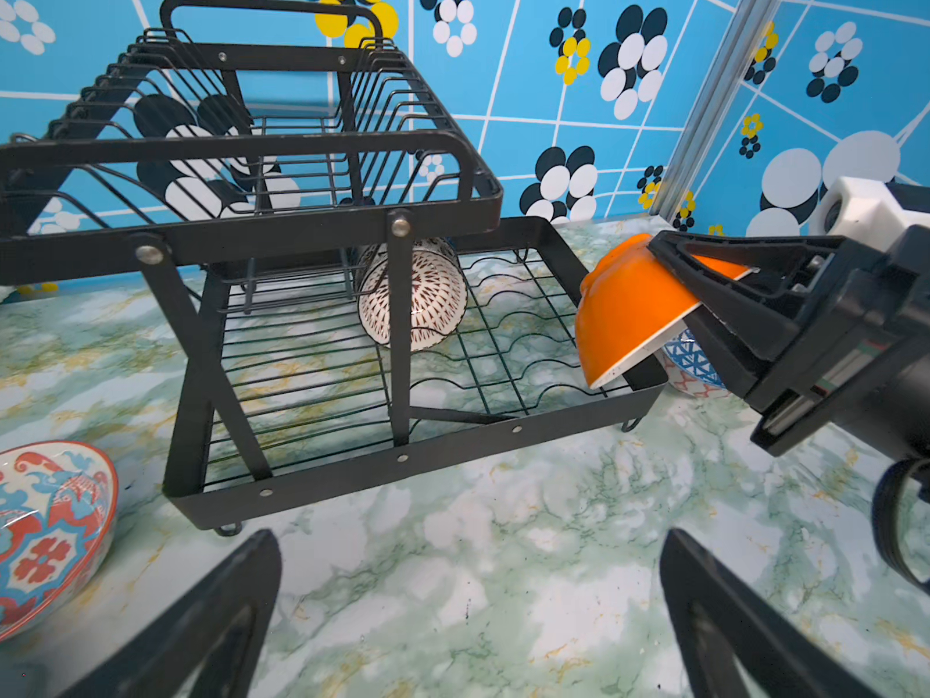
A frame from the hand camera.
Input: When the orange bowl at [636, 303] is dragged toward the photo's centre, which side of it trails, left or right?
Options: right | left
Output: right
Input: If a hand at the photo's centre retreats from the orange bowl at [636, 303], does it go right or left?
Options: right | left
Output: left
